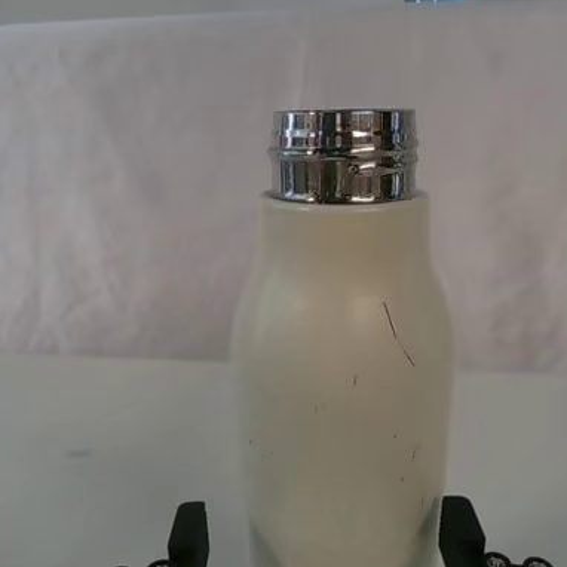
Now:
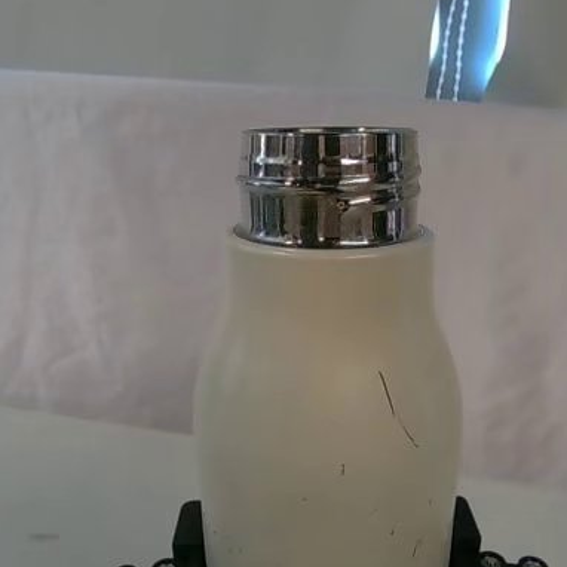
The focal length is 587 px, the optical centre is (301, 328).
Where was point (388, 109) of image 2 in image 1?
[368, 23]
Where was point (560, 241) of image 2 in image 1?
[545, 133]
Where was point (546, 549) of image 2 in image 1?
[553, 422]
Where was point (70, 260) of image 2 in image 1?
[73, 209]
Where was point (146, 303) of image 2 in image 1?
[151, 243]
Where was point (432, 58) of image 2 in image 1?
out of view
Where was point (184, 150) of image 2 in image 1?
[170, 86]
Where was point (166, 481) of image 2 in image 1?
[191, 401]
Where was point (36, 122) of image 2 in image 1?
[22, 75]
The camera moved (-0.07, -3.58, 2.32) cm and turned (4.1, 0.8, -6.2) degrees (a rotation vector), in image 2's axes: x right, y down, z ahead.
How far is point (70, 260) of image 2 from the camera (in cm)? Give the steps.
In image 1: (73, 209)
Lens distortion: small
Corrected for the turn = (73, 209) rotated by (-4.1, -0.8, 6.2) degrees = (78, 228)
Parallax in y = 228 - 260 = -32 px
Pixels from centre = 228 - 328 = -100 px
Depth = (focal length × move down - pixels from centre × move ahead) / parallax = (587 × (-3.58) - (-100) × 2.32) / (-32) = (-2101.46 - (-232)) / (-32) = -1869.46 / (-32) = 58.4 cm
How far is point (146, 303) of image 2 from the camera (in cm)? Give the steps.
In image 1: (151, 243)
Lens distortion: small
Corrected for the turn = (151, 243) rotated by (-4.1, -0.8, 6.2) degrees = (151, 269)
Parallax in y = 269 - 303 = -34 px
Pixels from centre = 269 - 328 = -59 px
Depth = (focal length × move down - pixels from centre × move ahead) / parallax = (587 × (-3.58) - (-59) × 2.32) / (-34) = (-2101.46 - (-136.88)) / (-34) = -1964.58 / (-34) = 57.8 cm
